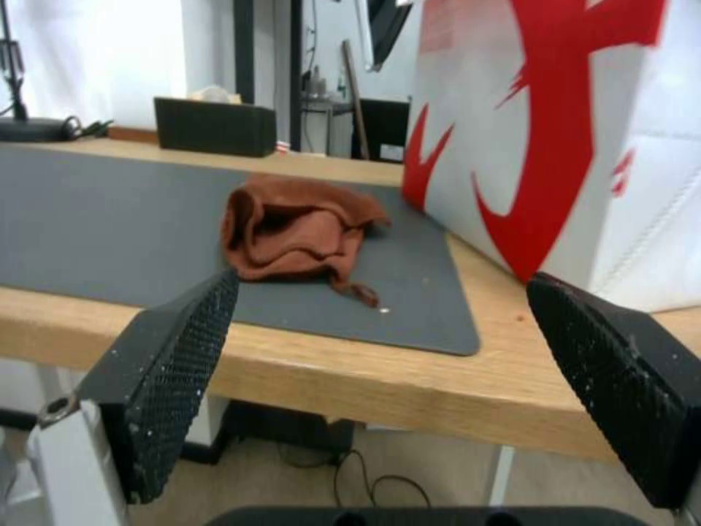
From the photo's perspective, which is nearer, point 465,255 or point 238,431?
point 465,255

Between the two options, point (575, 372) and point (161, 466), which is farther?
point (575, 372)

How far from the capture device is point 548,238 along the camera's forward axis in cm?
30.3

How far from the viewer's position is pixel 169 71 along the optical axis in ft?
2.894

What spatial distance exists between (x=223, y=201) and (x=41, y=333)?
10.12 inches

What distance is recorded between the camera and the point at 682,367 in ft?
0.268

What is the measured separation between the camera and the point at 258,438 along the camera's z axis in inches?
49.09

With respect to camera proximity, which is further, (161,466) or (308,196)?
(308,196)

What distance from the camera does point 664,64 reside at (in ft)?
0.767

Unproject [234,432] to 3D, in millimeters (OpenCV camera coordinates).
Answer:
(-398, 428, 1195)

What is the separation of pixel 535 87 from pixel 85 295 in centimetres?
36.9

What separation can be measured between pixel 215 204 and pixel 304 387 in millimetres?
298

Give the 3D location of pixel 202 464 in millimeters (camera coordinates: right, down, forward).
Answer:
(-487, 491, 1147)

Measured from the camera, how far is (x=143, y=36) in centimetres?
86.2

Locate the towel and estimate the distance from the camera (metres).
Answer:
(292,234), 0.304 metres

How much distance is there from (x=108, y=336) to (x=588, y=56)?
35.7 cm

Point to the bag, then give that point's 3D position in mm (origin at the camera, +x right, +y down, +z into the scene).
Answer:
[556, 147], at (166, -72, 290)

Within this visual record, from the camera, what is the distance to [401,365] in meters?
0.214

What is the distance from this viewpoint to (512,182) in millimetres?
333
